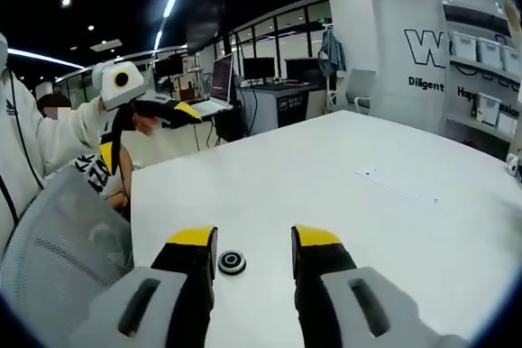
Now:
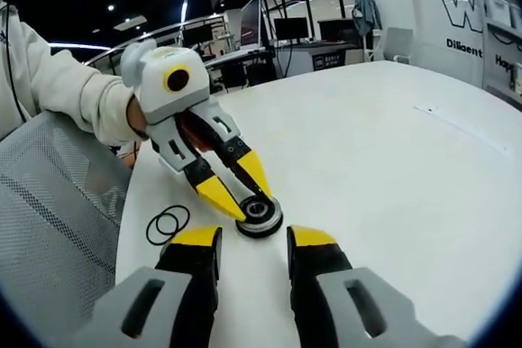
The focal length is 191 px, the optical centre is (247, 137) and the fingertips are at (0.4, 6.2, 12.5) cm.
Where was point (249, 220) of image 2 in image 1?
[227, 266]
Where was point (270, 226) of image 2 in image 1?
[238, 269]
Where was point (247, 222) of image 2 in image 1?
[226, 267]
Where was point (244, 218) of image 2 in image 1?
[225, 265]
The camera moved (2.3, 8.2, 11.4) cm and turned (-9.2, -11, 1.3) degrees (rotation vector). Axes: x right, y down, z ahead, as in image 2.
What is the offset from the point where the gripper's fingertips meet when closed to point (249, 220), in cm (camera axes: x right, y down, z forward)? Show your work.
In image 1: (227, 266)
Lens distortion: too large to triangulate
Depth by eye ≈ 15.4 cm
Right of the camera ≈ 0.1 cm
Down from the camera ≈ 7.1 cm
Offset = (right, down, depth) - fingertips = (0.1, 7.1, 15.4) - (0.4, 6.2, 12.5) = (-0.3, 0.9, 2.9) cm
Between the fingers? no
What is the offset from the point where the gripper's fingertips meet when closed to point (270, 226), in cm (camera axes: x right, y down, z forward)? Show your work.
In image 1: (238, 269)
Lens distortion: too large to triangulate
Depth by eye ≈ 14.8 cm
Right of the camera ≈ 1.9 cm
Down from the camera ≈ 7.5 cm
Offset = (right, down, depth) - fingertips = (1.9, 7.5, 14.8) - (0.4, 6.2, 12.5) = (1.5, 1.3, 2.3) cm
Between the fingers? no
